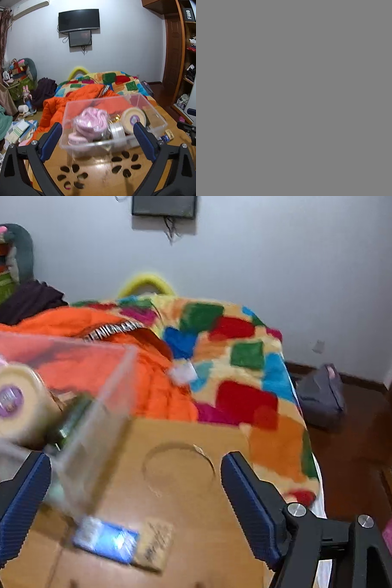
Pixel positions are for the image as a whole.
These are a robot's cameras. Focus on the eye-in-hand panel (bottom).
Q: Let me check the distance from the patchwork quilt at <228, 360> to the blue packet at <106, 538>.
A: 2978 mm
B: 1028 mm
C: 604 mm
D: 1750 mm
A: C
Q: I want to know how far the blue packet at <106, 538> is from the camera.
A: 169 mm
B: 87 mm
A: A
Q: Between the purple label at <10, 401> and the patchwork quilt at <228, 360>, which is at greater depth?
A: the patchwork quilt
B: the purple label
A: A
